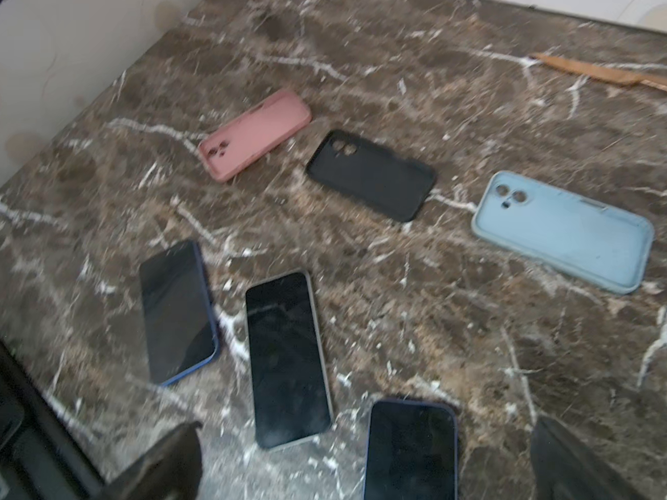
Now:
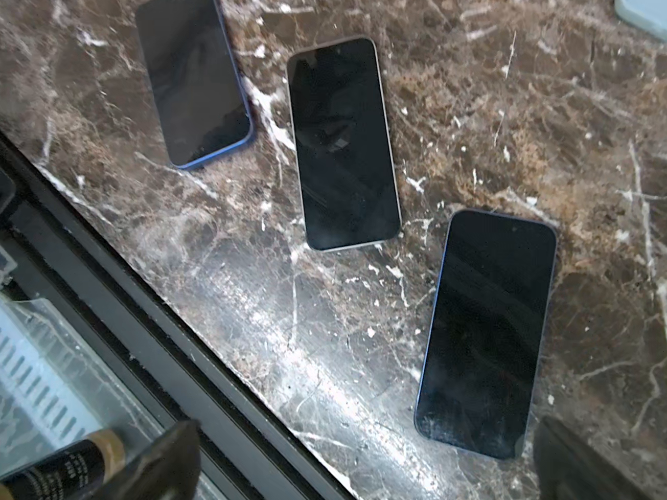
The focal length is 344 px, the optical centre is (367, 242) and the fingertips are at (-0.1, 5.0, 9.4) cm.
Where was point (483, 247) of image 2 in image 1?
[398, 432]
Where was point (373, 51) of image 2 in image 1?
[306, 279]
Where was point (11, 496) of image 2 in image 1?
out of view
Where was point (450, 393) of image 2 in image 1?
out of view
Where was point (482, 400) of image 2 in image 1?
out of view
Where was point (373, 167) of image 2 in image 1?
[307, 369]
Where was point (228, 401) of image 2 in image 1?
out of view
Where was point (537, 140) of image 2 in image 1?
[433, 333]
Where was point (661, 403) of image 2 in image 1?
out of view
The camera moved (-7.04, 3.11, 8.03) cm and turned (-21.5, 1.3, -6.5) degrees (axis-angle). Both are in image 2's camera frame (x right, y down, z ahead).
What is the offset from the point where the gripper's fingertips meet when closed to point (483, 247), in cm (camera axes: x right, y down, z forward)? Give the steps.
In image 1: (398, 432)
Lens distortion: small
Without the rotation = (398, 432) rotated by (21.5, -1.3, 6.5) degrees = (375, 288)
Disparity in x = 375 − 483 = -108 px
Pixels from centre = 375 − 367 = 8 px
Depth = (focal length × move right − pixels from centre × move ahead) ÷ disparity = (344 × (-7.04) − 8 × 8.03) ÷ (-108) = (-2421.76 − 64.24) ÷ (-108) = -2486 ÷ (-108) = 23.0 cm
Right of the camera = (x − centre x) × depth ÷ focal length = (483 − 367) × 23.0 ÷ 344 = 7.8 cm
Down from the camera = (y − centre y) × depth ÷ focal length = (247 − 242) × 23.0 ÷ 344 = 0.3 cm
Offset = (right, down, depth) − fingertips = (7.8, 0.3, 23.0) − (-0.1, 5.0, 9.4) = (7.9, -4.7, 13.6) cm
Is that point where the fingertips would close? no
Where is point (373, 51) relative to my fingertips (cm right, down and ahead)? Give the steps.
In image 1: (306, 279)
Lens distortion: small, but non-square pixels can throw off triangulation
Depth ≈ 26.0 cm
Right of the camera ≈ 0.5 cm
Down from the camera ≈ -13.6 cm
Offset = (right, down, depth) − fingertips = (0.5, -13.6, 26.0) − (-0.1, 5.0, 9.4) = (0.6, -18.6, 16.6) cm
Is that point where the fingertips would close? no
